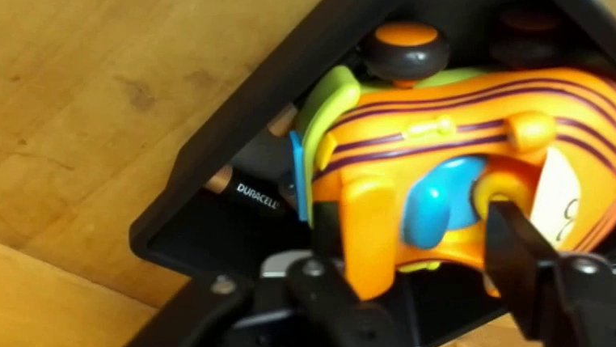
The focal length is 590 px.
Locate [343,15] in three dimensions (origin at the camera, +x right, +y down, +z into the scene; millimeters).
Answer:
(10, -43, 161)

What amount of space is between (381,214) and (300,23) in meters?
0.076

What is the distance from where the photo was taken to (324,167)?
0.180 m

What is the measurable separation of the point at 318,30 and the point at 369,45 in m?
0.018

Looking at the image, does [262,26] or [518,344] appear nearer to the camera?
[262,26]

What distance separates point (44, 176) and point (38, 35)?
76 mm

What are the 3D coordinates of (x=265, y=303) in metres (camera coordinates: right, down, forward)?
(-0.009, 0.027, 0.122)

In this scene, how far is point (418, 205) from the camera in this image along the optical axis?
0.180m

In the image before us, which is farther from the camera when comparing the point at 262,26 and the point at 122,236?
the point at 122,236

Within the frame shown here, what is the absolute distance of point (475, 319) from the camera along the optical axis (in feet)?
0.940

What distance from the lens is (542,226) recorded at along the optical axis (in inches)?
7.08

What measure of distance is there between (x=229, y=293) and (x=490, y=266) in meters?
0.083

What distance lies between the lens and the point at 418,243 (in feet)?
0.614

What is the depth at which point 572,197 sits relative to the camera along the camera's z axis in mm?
181

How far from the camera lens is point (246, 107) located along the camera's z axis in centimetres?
18.9

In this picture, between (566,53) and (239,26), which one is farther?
(239,26)

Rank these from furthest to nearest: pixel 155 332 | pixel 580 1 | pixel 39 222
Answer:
pixel 39 222, pixel 580 1, pixel 155 332

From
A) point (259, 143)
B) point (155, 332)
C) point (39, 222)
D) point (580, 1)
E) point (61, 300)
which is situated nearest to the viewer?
point (155, 332)

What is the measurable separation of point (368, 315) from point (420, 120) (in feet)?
0.274

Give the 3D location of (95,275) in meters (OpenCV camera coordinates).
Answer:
(-0.114, 0.055, 0.321)

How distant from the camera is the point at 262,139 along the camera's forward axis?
9.72 inches

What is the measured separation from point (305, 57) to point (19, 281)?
20.8 centimetres

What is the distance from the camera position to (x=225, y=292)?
115 millimetres
